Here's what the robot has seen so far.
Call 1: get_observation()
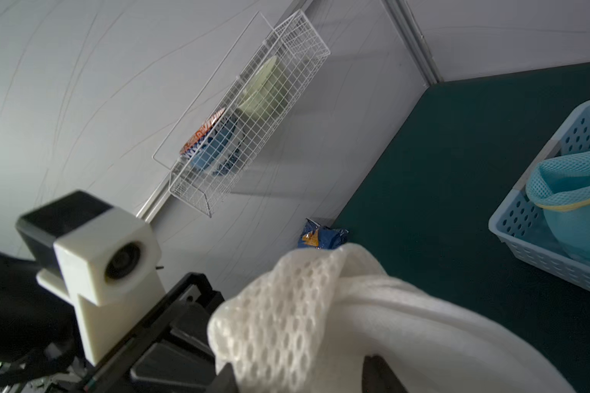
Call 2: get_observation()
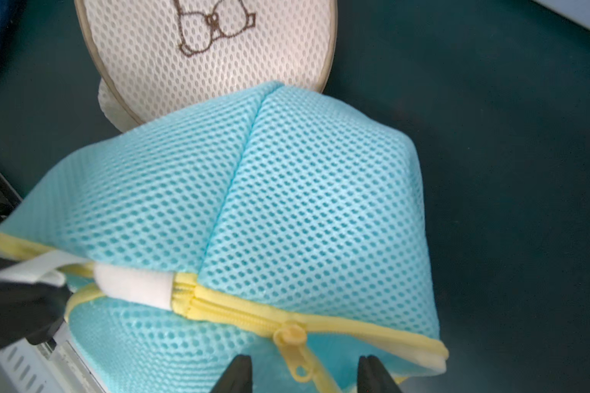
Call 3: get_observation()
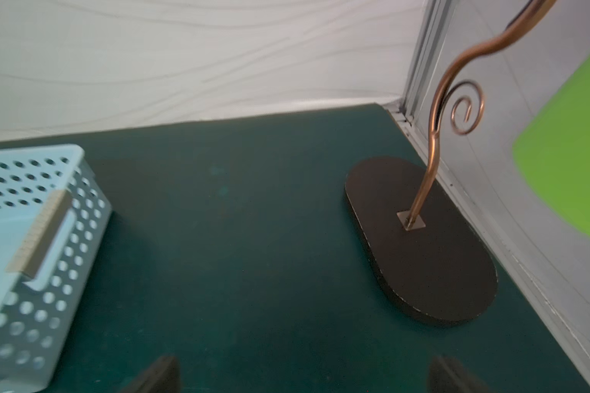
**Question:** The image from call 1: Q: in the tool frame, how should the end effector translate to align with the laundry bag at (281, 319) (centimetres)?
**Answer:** left by 0.7 centimetres, then up by 2.6 centimetres

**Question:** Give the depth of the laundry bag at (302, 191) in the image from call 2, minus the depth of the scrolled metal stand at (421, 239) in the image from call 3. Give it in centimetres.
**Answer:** -20.0 centimetres

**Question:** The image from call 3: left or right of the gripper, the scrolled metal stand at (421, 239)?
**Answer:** right

